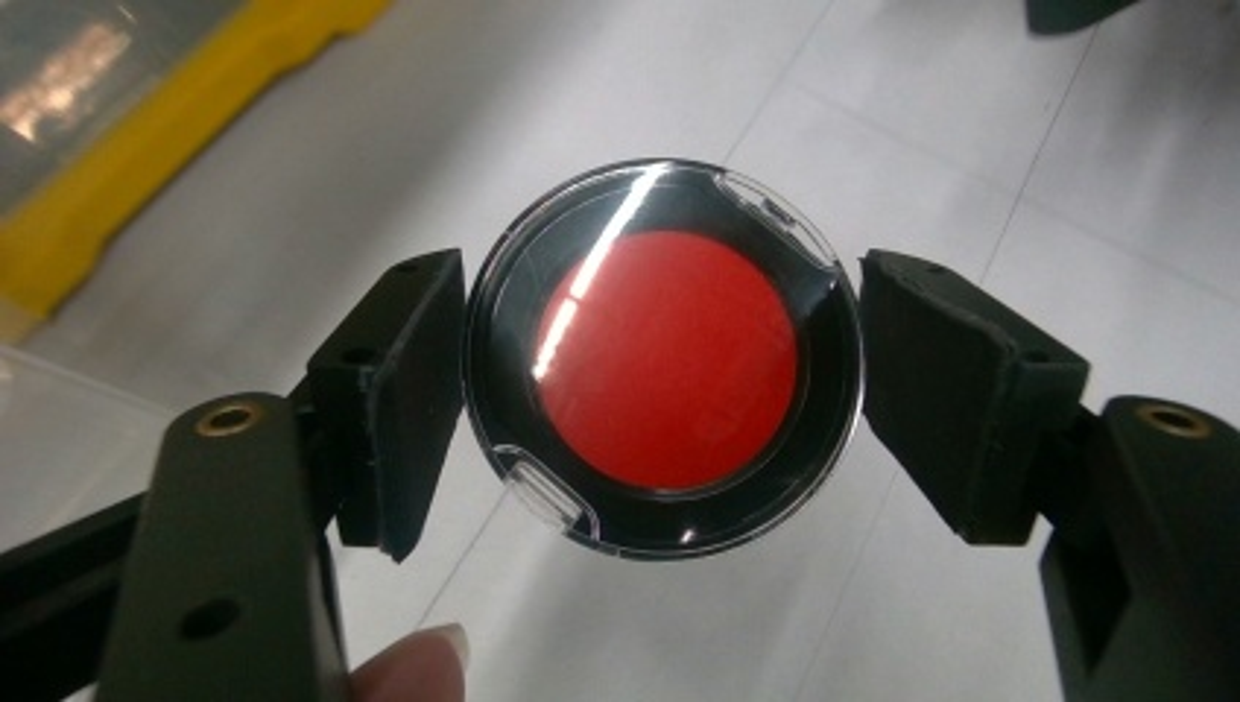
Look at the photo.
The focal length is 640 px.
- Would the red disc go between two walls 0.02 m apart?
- nope
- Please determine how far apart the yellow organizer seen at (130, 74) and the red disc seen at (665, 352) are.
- 0.247 m
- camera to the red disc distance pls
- 0.090 m
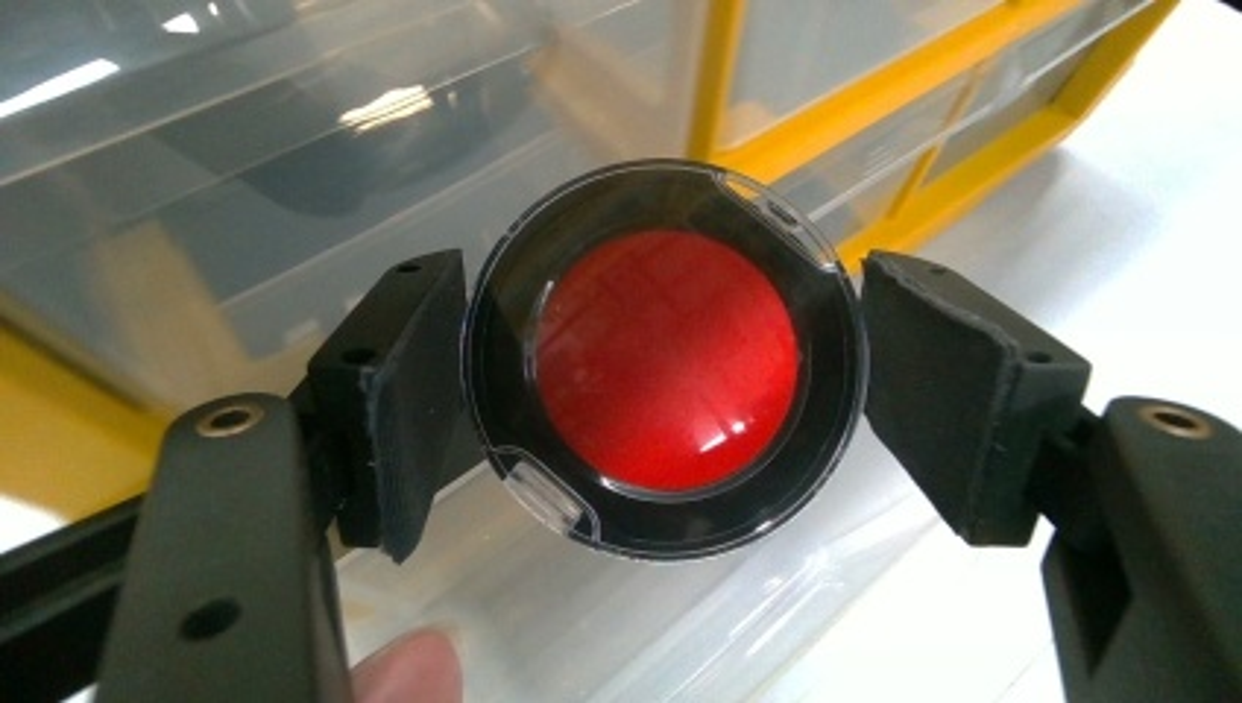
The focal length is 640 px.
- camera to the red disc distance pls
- 0.090 m
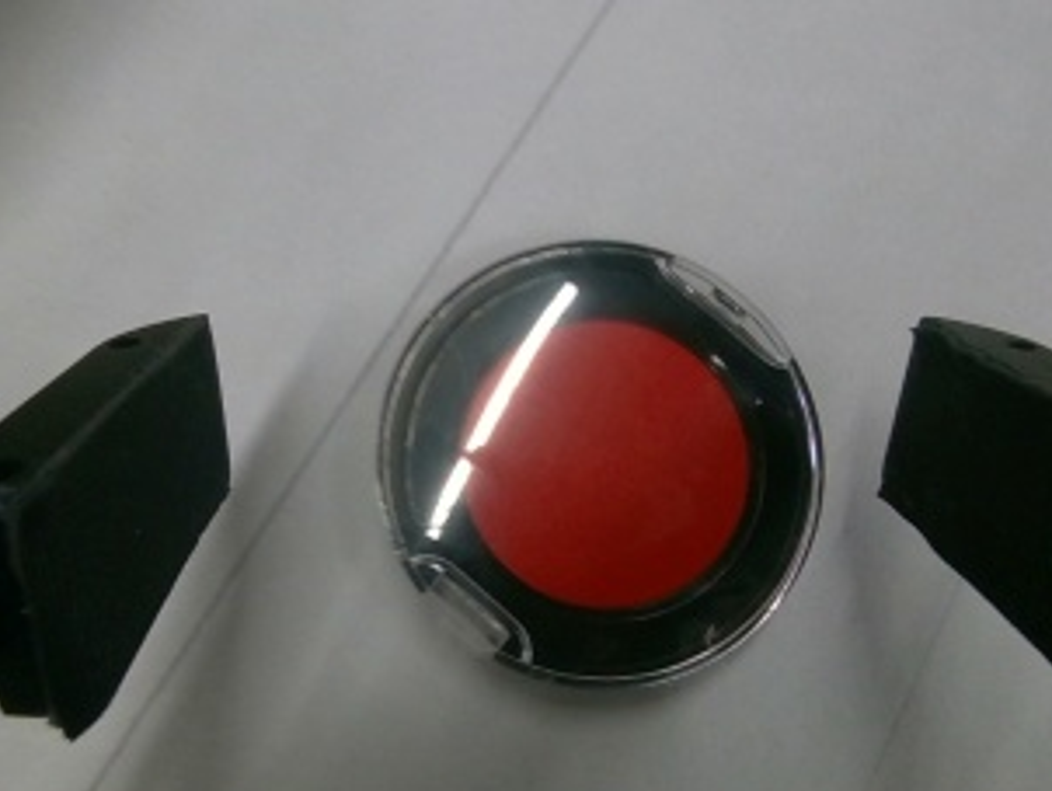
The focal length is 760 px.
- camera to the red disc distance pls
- 0.106 m
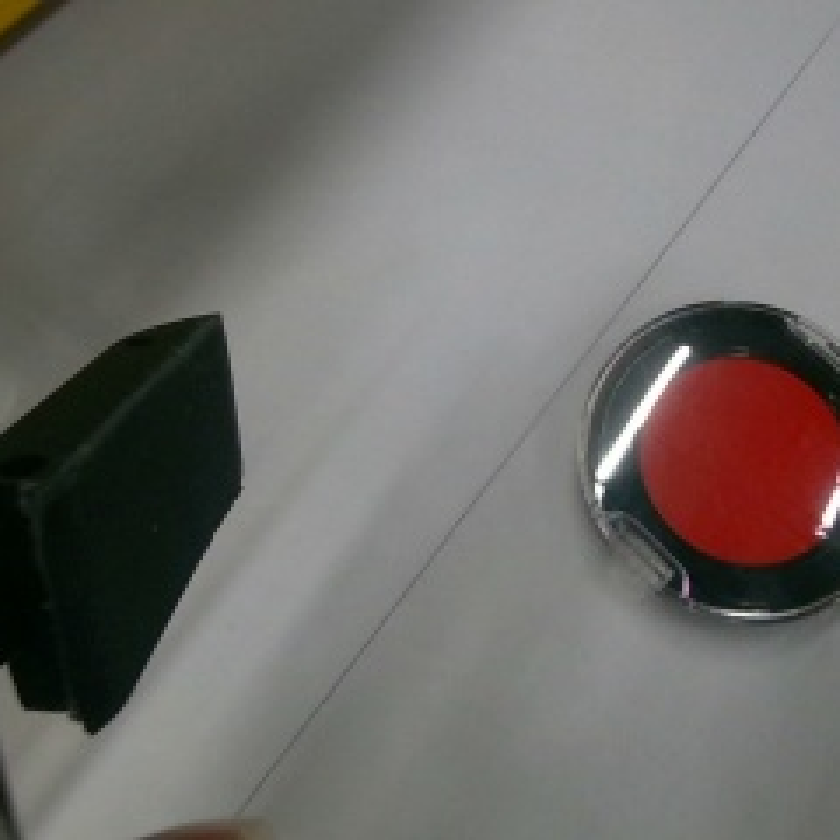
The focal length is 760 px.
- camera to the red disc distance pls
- 0.144 m
